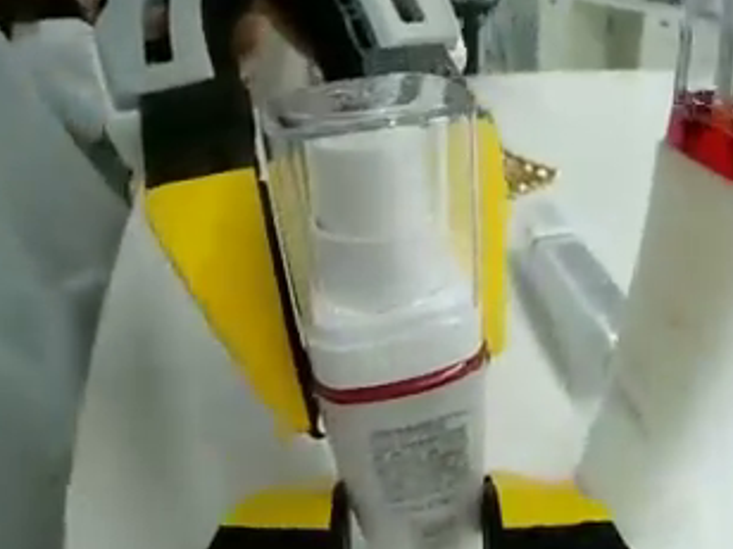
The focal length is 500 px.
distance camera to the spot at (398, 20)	4.2 in
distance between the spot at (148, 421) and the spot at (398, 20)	7.2 in
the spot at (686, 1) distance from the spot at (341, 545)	5.4 in
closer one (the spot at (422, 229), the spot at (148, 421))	the spot at (422, 229)
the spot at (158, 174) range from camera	3.3 in
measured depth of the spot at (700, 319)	3.4 in
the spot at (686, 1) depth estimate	3.4 in
